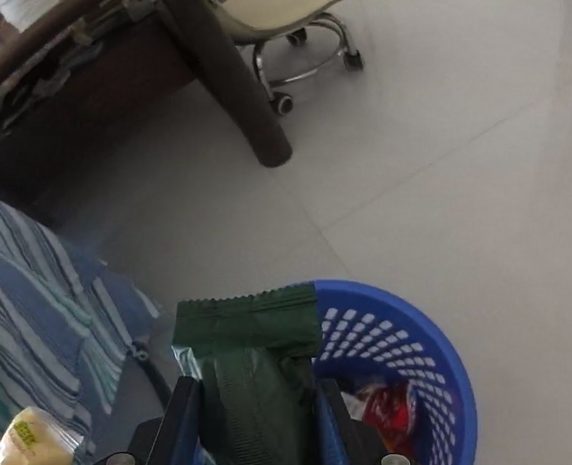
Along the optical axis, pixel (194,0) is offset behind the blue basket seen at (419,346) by 191 millimetres.
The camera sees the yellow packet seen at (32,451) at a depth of 104 millimetres.
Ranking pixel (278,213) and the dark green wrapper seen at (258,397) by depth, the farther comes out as pixel (278,213).
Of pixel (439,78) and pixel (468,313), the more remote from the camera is pixel (439,78).
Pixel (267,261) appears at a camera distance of 648 millimetres.
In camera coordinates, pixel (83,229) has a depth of 849 millimetres.
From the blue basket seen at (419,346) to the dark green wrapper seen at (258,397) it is 233 millimetres.
